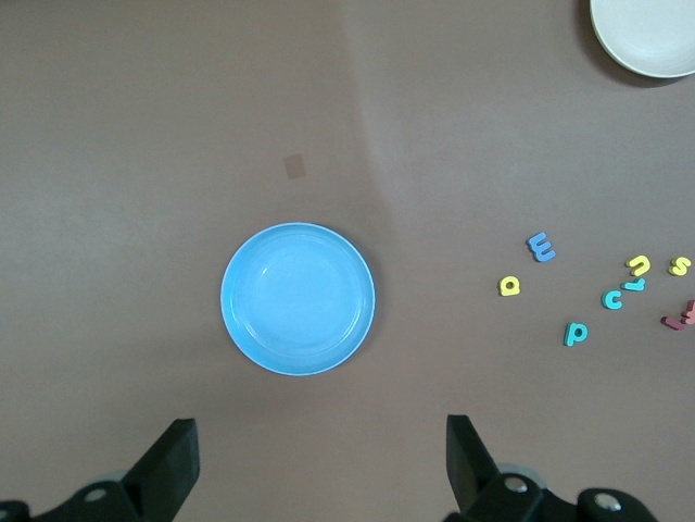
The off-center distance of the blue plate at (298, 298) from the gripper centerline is 0.06 m to the left.
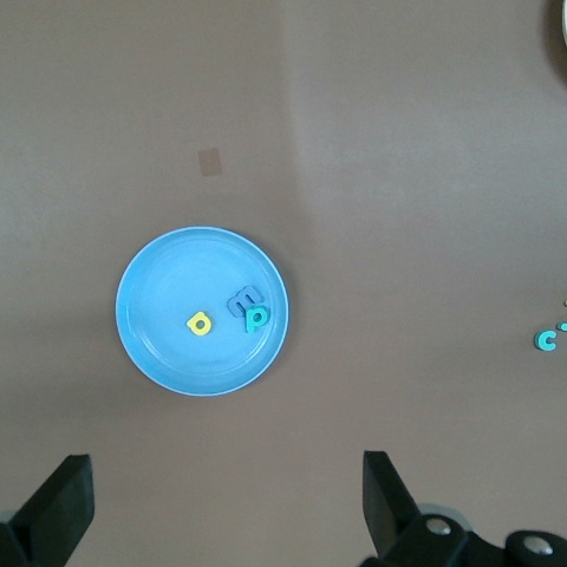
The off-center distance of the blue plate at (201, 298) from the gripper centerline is 0.06 m to the left.
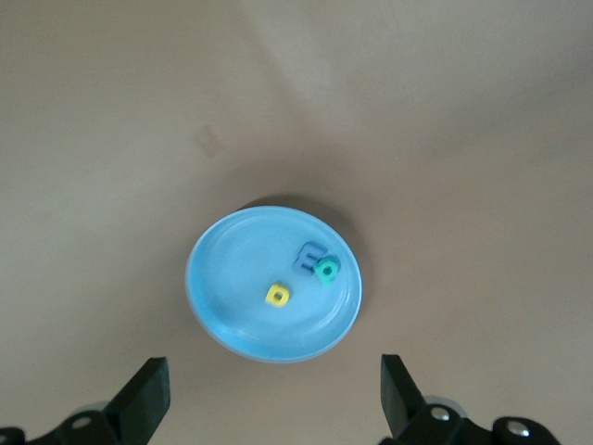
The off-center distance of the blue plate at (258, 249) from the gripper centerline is 0.04 m to the left.
